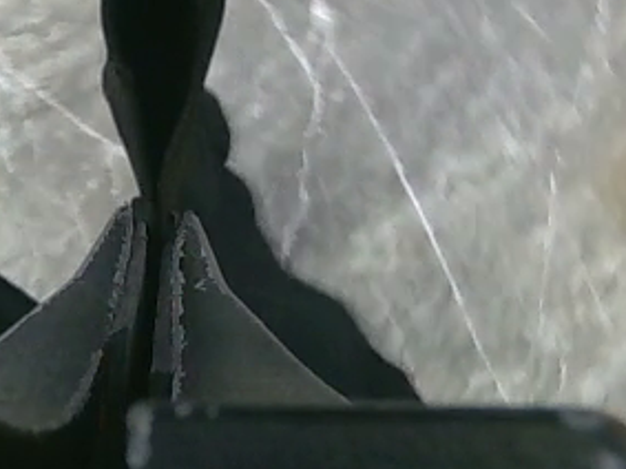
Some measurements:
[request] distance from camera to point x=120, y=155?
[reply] I'd estimate 49.8 cm.
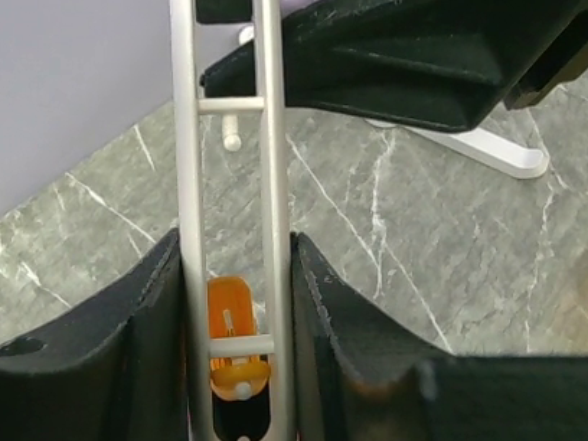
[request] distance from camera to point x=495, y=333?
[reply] I'd estimate 55.2 cm.
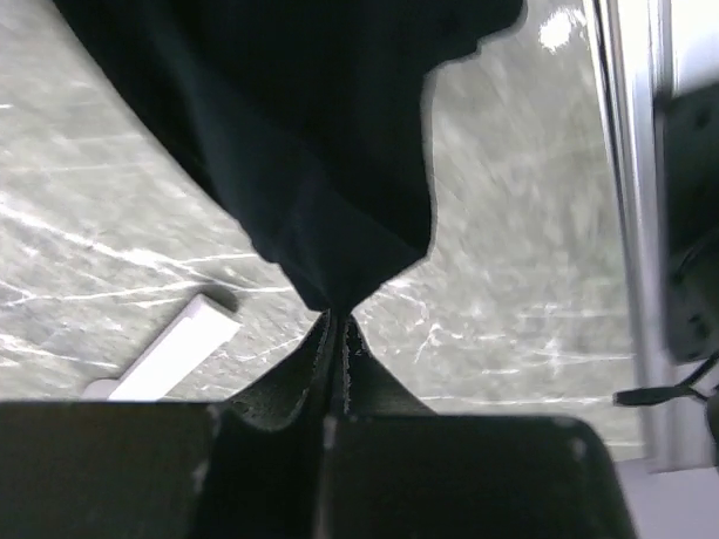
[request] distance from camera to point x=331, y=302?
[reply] I'd estimate 16.7 cm.
